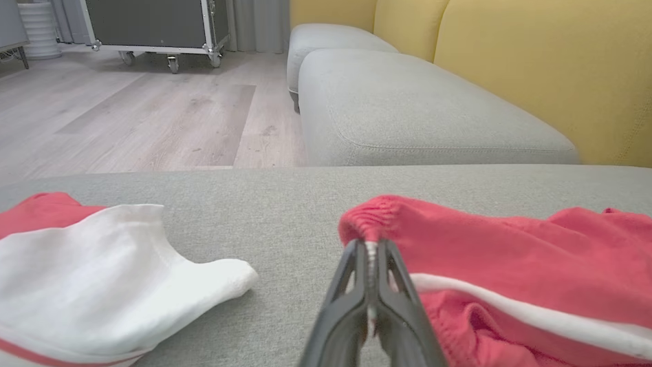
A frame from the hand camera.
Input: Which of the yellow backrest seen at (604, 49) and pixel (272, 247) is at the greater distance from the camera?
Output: yellow backrest seen at (604, 49)
